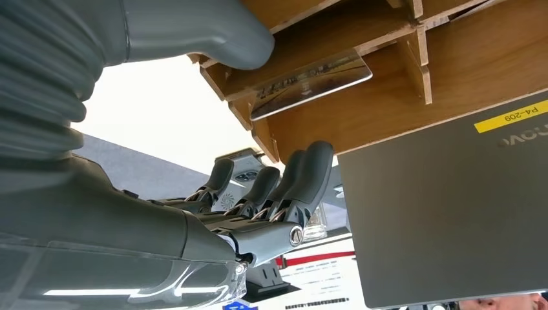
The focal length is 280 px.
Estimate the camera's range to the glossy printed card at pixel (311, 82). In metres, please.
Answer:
Around 0.124 metres
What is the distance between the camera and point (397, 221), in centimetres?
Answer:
Around 26.8 centimetres
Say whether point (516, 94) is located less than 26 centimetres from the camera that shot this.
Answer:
Yes
